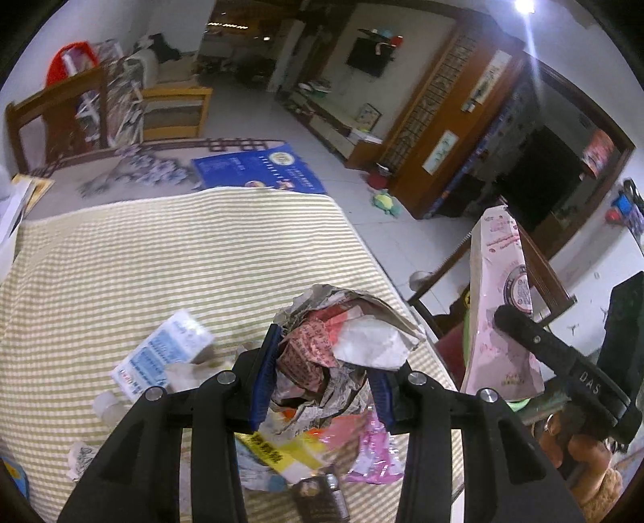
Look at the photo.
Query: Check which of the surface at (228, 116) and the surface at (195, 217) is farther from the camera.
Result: the surface at (228, 116)
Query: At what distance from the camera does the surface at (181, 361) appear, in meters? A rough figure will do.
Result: roughly 0.2 m
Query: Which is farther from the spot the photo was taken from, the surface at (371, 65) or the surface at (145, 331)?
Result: the surface at (371, 65)
